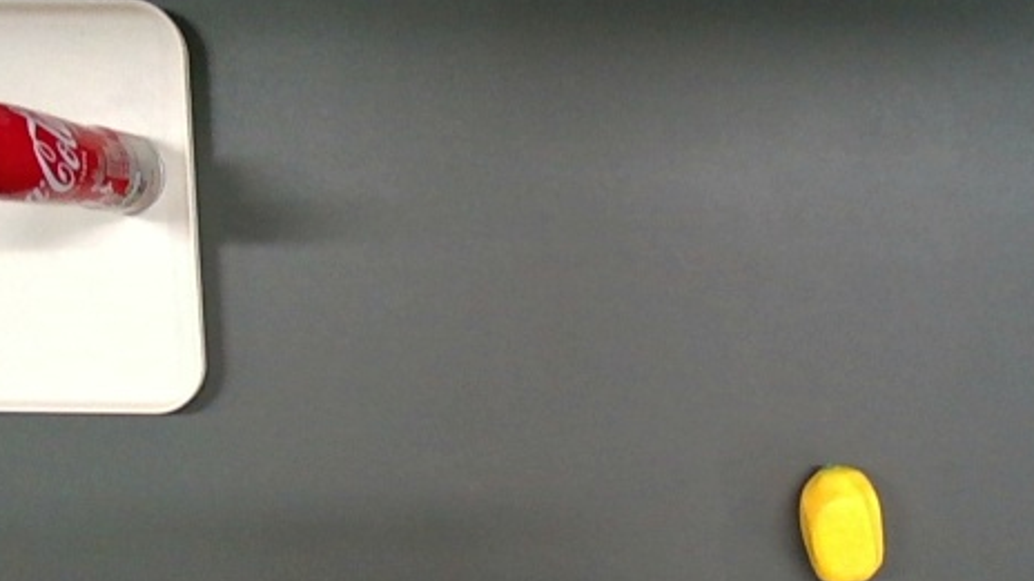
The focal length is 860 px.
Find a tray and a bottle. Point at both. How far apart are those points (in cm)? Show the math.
Tray: pixel (54, 308), depth ~ 56.7 cm
Bottle: pixel (14, 152), depth ~ 43.5 cm
Difference in the image plane ~ 9.7 cm
Depth difference = 56.7 - 43.5 = 13.2 cm
Total distance = sqrt(difference in the image plane**2 + depth difference**2) = sqrt(9.7**2 + 13.2**2) = 16.4 cm
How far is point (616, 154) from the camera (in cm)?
55.1
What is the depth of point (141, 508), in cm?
58.6
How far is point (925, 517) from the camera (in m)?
0.582
